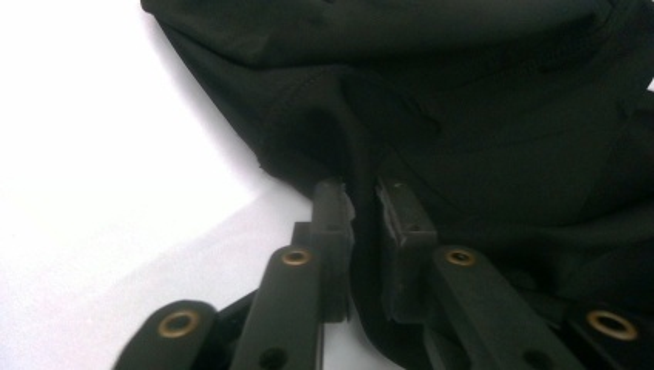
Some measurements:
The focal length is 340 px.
Operator: Depth comparison between the point at (236, 84) and the point at (589, 191): which is farther?
Robot: The point at (589, 191).
Operator: Out of the point at (372, 235) and the point at (483, 239), which is closer in?
Robot: The point at (372, 235).
Operator: I need the actual distance from the point at (2, 216) to the point at (236, 84), not the on-screen one.
Robot: 8.7 cm.
Operator: I'd like the distance from the camera to the point at (2, 216).
Robot: 10.7 cm.
Operator: Estimate how far from the lens the point at (434, 137) is.
Robot: 13.9 cm.
